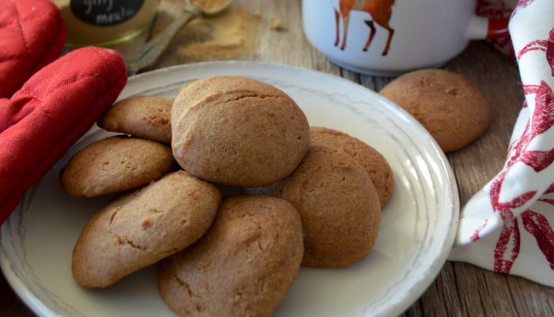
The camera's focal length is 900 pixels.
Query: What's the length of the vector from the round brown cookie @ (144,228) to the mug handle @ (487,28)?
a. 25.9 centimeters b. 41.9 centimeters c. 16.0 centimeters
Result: a
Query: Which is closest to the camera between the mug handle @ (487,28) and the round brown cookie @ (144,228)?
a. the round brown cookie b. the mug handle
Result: a
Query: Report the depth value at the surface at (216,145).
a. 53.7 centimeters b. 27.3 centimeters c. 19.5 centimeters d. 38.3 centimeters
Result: d
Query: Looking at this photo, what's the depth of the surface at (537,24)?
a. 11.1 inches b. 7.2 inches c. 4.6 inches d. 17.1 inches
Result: d
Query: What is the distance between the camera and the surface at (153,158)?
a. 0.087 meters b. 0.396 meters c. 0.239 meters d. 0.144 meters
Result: b
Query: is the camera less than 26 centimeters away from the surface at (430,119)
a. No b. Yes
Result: a
